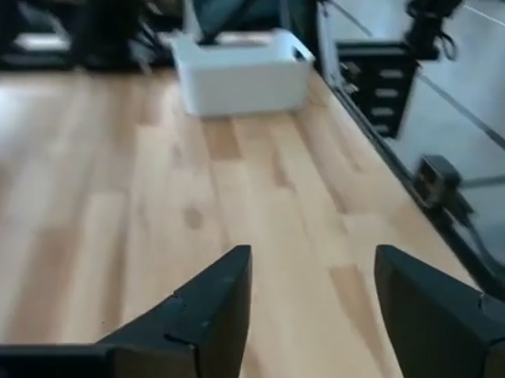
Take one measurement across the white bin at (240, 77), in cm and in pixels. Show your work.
True span ~ 18.4 cm
Opposite edges: (179, 76), (310, 69)
Span in the image = sqrt((310 - 179)**2 + (76 - 69)**2) = 131 px
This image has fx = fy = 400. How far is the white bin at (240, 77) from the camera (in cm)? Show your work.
Depth = focal length * true span / span in the image = 400 * 18.4 / 131 = 56.2 cm
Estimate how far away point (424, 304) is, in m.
0.078
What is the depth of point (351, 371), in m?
0.293
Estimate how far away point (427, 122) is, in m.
2.408
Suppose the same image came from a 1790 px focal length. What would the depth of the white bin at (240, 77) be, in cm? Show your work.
Depth = focal length * true span / span in the image = 1790 * 18.4 / 131 = 251.4 cm
